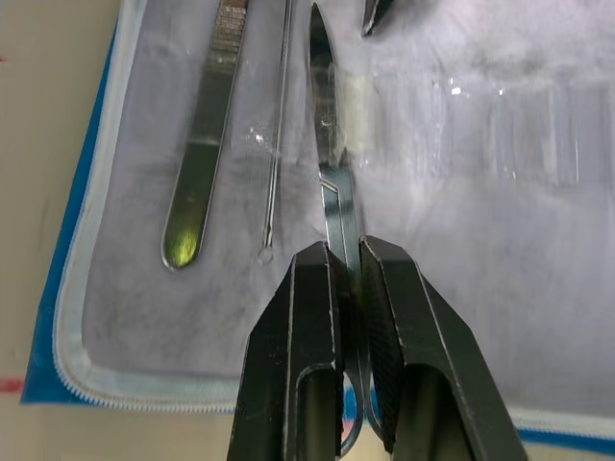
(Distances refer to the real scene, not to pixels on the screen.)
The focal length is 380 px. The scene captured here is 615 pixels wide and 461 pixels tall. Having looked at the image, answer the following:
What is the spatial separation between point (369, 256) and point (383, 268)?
0.50 inches

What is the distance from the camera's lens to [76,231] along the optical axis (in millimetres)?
112

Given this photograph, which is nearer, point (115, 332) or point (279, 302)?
point (279, 302)

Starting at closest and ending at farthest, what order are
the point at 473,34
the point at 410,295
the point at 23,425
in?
the point at 410,295 → the point at 23,425 → the point at 473,34

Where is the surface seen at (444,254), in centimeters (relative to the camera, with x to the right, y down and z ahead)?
(4.3, 0.9, 11.9)

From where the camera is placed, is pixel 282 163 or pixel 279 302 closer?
pixel 279 302

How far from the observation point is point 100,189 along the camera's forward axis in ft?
0.378

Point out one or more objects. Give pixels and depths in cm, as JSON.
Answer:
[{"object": "scissors", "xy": [330, 182], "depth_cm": 11.4}]

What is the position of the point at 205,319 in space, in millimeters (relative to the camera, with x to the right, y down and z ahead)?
(-29, 26, 108)

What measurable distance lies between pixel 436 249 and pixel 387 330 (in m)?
0.061

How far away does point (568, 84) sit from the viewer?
0.135 meters

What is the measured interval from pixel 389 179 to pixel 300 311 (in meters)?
0.068

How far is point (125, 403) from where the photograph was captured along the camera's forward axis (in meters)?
0.103

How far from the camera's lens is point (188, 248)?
0.362ft

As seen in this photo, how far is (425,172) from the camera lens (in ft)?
0.405

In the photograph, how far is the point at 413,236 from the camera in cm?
11.9

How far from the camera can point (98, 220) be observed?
113 millimetres

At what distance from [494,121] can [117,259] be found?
13.1cm
